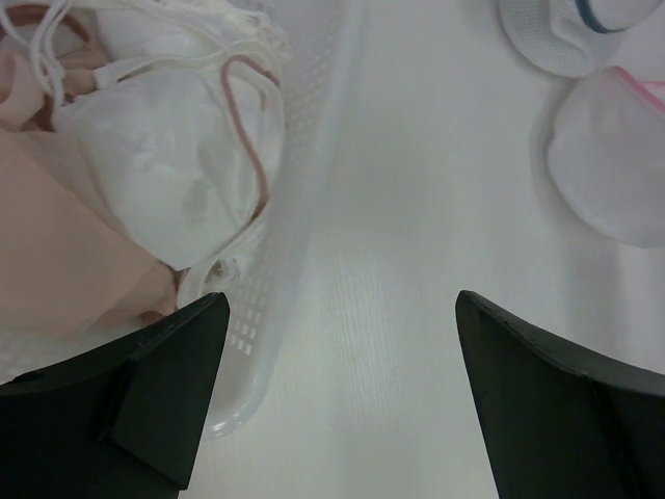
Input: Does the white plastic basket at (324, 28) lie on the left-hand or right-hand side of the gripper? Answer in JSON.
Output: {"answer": "left"}
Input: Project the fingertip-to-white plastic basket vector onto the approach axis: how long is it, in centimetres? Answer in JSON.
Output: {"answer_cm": 22.7}
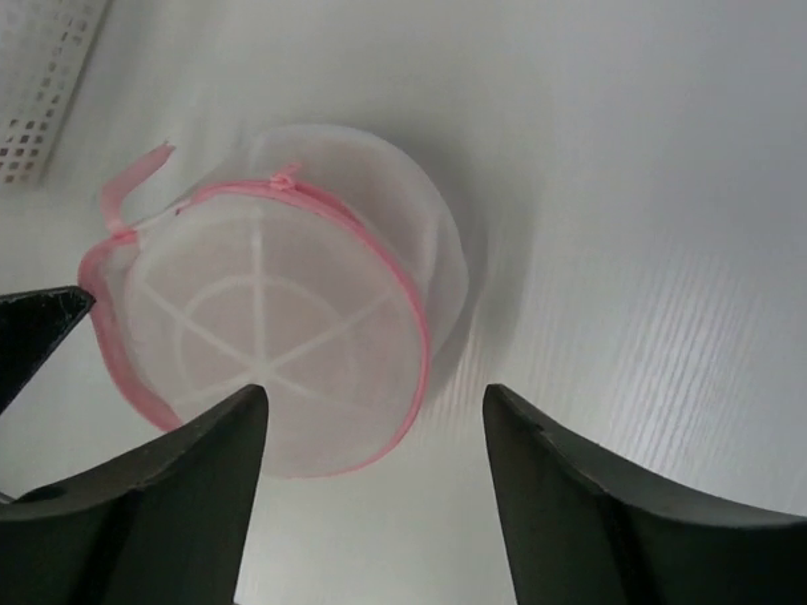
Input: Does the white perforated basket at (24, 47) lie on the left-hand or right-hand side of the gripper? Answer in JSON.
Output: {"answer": "left"}
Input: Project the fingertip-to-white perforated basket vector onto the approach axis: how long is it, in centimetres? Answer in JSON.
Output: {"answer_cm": 24.6}
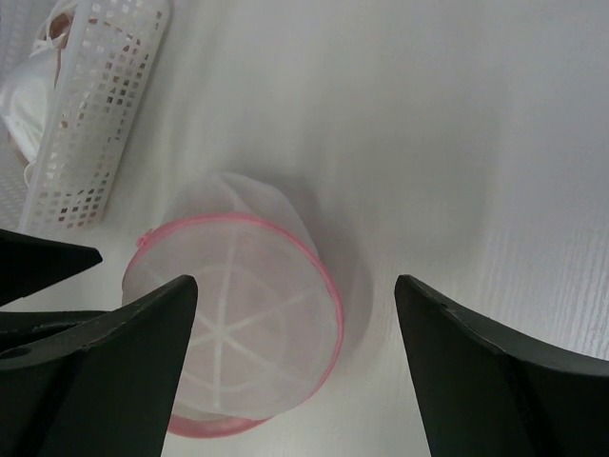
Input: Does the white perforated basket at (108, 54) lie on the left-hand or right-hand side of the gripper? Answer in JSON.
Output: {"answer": "left"}
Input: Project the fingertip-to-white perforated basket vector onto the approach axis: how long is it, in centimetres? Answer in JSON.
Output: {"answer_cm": 26.6}
